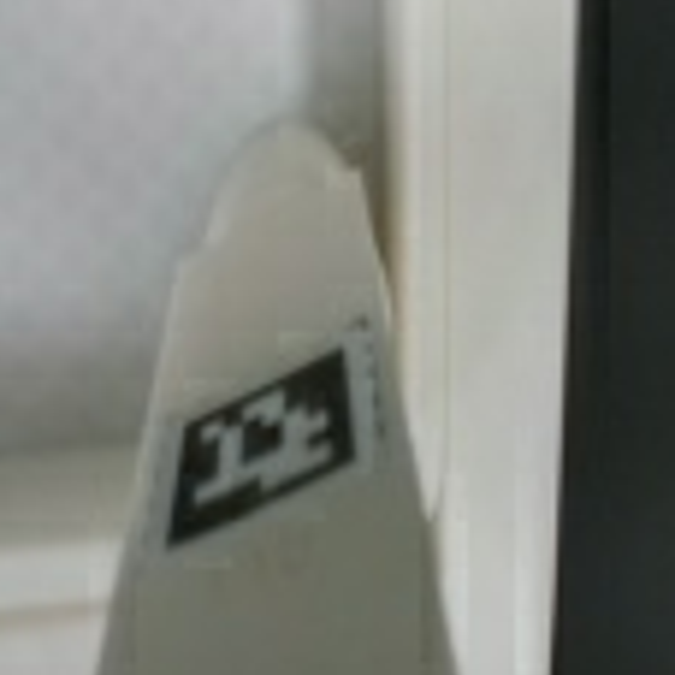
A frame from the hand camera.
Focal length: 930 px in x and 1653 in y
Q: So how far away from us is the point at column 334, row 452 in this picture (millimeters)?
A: 101 mm.
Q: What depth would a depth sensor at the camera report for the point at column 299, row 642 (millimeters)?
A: 82 mm.
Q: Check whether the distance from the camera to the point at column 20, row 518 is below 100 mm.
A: No.
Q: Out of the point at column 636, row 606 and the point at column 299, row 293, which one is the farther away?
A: The point at column 636, row 606.
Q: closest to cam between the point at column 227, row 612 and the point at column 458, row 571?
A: The point at column 227, row 612.
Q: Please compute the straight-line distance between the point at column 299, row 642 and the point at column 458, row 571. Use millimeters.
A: 96 mm.
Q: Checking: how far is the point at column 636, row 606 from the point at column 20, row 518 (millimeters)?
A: 134 mm.
